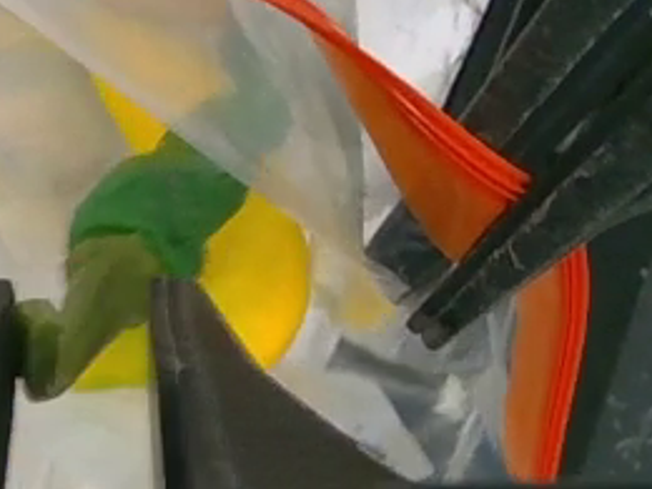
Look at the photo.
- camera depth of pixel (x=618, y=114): 11.8cm
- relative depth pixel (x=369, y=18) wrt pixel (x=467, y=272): 31.8cm
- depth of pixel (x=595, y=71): 11.8cm
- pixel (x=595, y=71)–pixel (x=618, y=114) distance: 0.5cm
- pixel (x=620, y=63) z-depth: 11.8cm
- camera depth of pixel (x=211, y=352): 11.3cm
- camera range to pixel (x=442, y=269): 12.9cm
